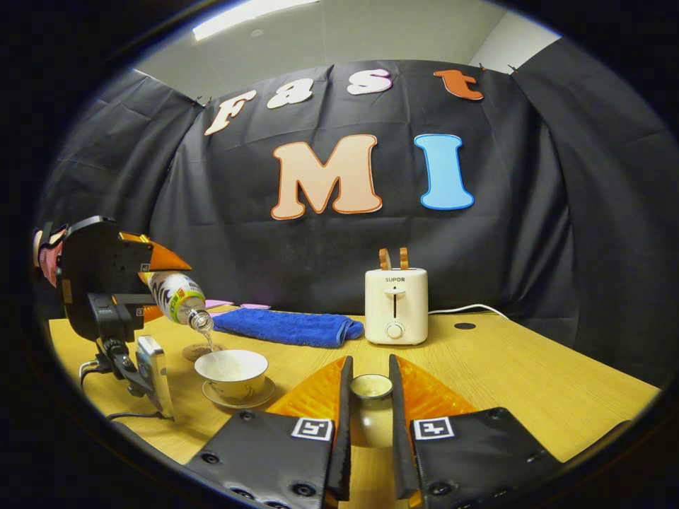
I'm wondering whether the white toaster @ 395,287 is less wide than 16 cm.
Yep
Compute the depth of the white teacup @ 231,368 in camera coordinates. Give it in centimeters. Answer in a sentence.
The white teacup @ 231,368 lies at roughly 20.3 cm from the camera.
